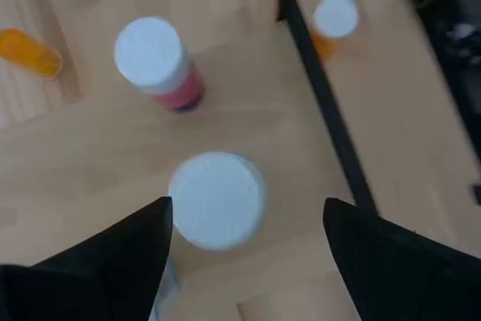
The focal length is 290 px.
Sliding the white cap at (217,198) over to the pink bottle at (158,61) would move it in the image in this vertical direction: up.
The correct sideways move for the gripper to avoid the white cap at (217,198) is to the right.
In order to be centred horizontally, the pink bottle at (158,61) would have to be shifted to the right.
